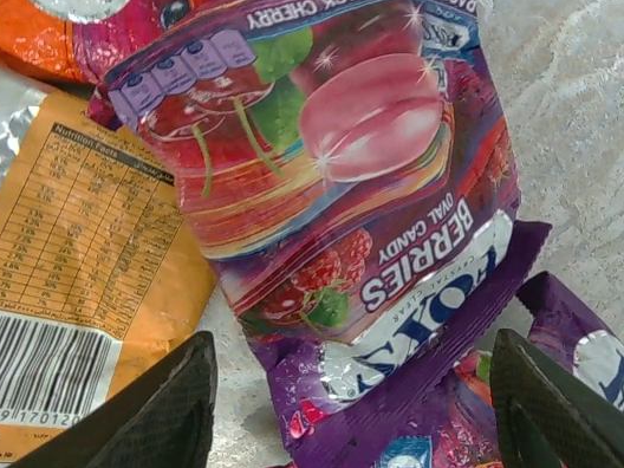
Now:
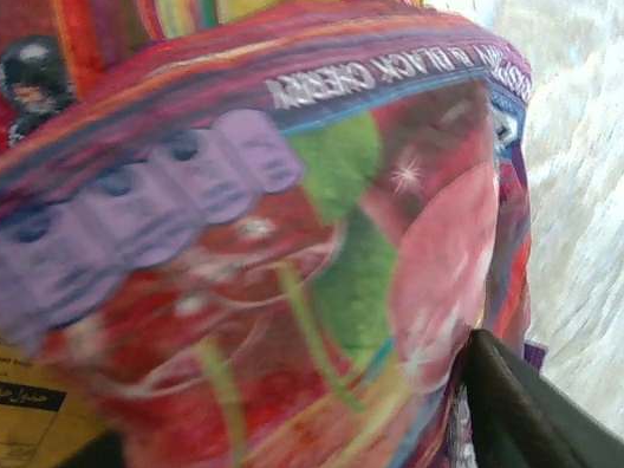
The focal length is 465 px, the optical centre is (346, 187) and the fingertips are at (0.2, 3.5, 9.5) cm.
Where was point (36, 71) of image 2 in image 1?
[178, 15]
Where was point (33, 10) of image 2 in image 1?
out of view
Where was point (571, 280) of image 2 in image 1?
[616, 184]
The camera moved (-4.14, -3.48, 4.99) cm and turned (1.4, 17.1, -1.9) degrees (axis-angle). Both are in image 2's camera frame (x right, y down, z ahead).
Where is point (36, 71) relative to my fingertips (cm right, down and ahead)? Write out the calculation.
Match in image 1: (178, 15)
Lens distortion: small
With the camera's turn undone = (178, 15) rotated by (-1.4, -17.1, 1.9) degrees = (6, -10)
Disparity in y = -10 - 71 = -81 px
Pixels from centre = -10 - 187 = -197 px
Depth = (focal length * move down - pixels from centre * move ahead) / disparity = (465 * (-3.48) - (-197) * 4.99) / (-81) = (-1618.2 - (-983.03)) / (-81) = -635.17 / (-81) = 7.8 cm
Right of the camera = (x - centre x) * depth / focal length = (36 - 346) * 7.8 / 465 = -5.2 cm
Down from the camera = (y - centre y) * depth / focal length = (71 - 187) * 7.8 / 465 = -1.9 cm
Offset = (right, down, depth) - fingertips = (-5.2, -1.9, 7.8) - (0.2, 3.5, 9.5) = (-5.4, -5.4, -1.7) cm
Would the fingertips close on that exact spot? no
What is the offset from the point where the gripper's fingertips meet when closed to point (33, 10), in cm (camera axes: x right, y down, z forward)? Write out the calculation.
Match in image 1: out of view, so can't triangulate
Depth: about 7.7 cm
Right of the camera = (x - centre x) * depth / focal length = (33 - 346) * 7.7 / 465 = -5.2 cm
Down from the camera = (y - centre y) * depth / focal length = (10 - 187) * 7.7 / 465 = -2.9 cm
Offset = (right, down, depth) - fingertips = (-5.2, -2.9, 7.7) - (0.2, 3.5, 9.5) = (-5.4, -6.4, -1.8) cm
Would the fingertips close on that exact spot? no
